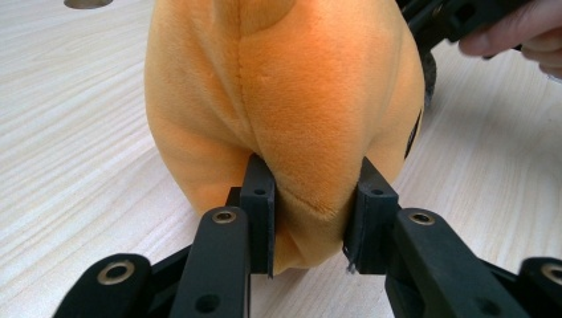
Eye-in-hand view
[request] What's the camera depth reading for the surface at x=199, y=176? Roughly is fine.
[reply] around 0.11 meters
[request] Quick sanity check: the surface at x=155, y=188 more than 0.11 meters out from the camera?
[reply] yep
[request] What is the direct line distance between the surface at x=94, y=89 and the surface at x=155, y=188? Roughly is fine.
[reply] around 0.11 meters
[request] Which is further off, the surface at x=49, y=241 or the surface at x=94, y=89?
[reply] the surface at x=94, y=89
[request] Depth of the surface at x=77, y=188 from the viewer? Roughly is fine.
[reply] around 0.16 meters
[request] Compare the depth of the surface at x=53, y=252 and the surface at x=439, y=184; which is closer to the camera?
[reply] the surface at x=53, y=252
[request] Length of the straight line joining the surface at x=53, y=252 and the surface at x=439, y=184? Roughly is fine.
[reply] around 0.22 meters
